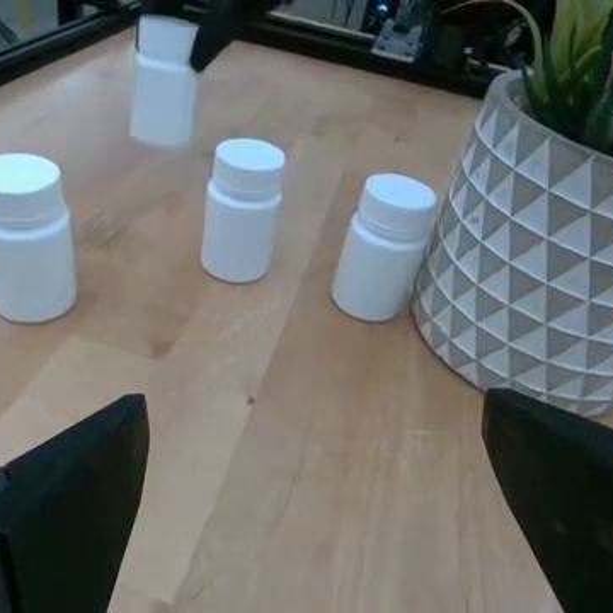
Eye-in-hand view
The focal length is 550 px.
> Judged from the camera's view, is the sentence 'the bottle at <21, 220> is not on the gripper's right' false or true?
true
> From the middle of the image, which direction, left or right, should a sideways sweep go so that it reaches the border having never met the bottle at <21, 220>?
right
